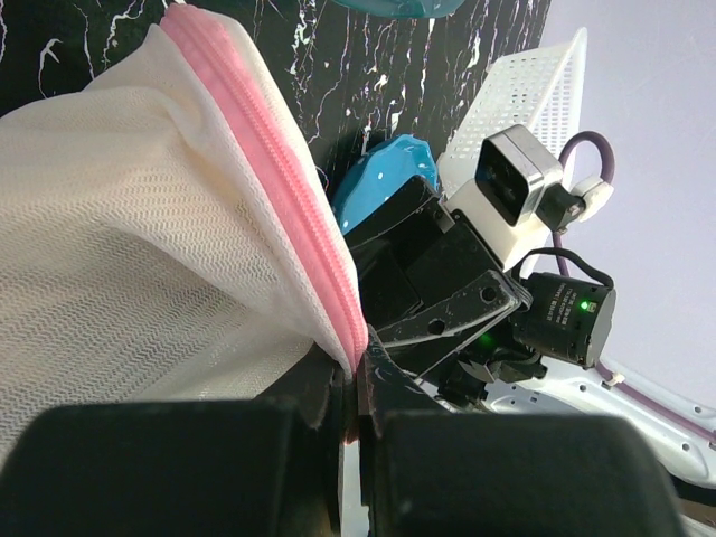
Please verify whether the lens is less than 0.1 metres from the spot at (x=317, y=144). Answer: no
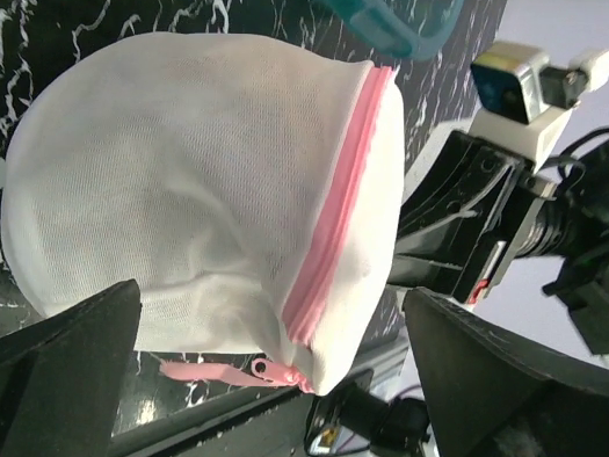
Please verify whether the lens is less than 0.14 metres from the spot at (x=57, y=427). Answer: yes
